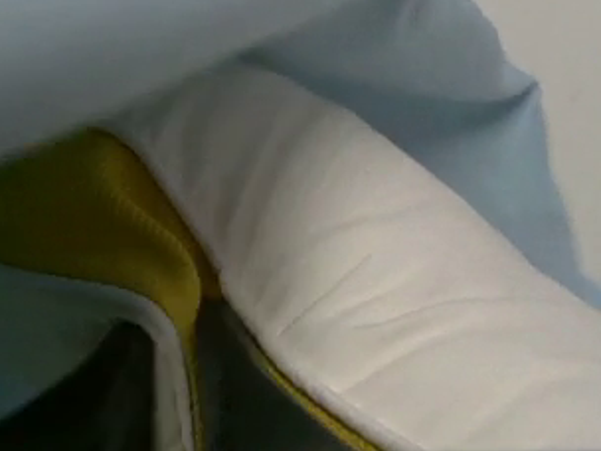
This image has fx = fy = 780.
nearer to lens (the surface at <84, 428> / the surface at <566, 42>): the surface at <84, 428>
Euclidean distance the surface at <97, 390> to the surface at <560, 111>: 45.4 centimetres
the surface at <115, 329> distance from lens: 12.1 centimetres
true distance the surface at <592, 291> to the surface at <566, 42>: 18.5 centimetres
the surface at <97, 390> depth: 9.4 centimetres
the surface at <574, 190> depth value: 46.9 centimetres
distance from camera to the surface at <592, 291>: 42.4 centimetres
